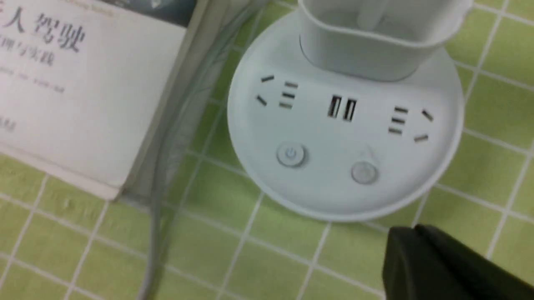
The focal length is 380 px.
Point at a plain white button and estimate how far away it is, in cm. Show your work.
Location: (290, 153)
Opposite edges: (277, 154), (304, 154)
Apparent span = 304 - 277 = 27 px
Physical span ~ 1.5 cm
Depth = focal length * physical span / apparent span = 380 * 1.5 / 27 = 21.1 cm
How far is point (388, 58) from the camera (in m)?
0.176
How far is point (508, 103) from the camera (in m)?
0.235
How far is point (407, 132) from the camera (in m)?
0.209
